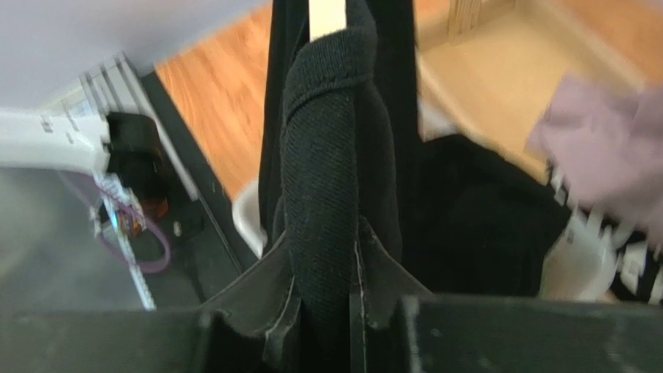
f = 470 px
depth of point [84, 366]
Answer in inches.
1.3 inches.
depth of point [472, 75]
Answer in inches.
28.0 inches.
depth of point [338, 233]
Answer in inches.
3.7 inches.
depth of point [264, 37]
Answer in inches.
32.7 inches.
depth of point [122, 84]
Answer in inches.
32.7 inches.
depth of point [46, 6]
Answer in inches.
28.5 inches.
